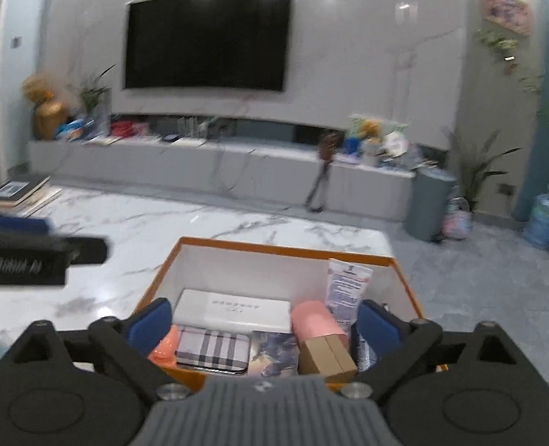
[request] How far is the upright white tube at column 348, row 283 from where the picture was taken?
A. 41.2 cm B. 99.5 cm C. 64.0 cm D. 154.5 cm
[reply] A.
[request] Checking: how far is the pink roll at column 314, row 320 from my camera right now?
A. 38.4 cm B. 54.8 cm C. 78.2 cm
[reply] A.
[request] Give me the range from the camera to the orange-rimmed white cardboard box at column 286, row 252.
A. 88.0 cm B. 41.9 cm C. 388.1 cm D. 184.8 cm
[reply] B.
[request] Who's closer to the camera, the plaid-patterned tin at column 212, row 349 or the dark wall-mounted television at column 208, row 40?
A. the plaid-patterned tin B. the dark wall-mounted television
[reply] A.
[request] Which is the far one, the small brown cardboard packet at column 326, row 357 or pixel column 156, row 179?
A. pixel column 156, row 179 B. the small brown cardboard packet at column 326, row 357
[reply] A.
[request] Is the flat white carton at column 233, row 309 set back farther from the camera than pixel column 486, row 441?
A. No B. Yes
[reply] B.
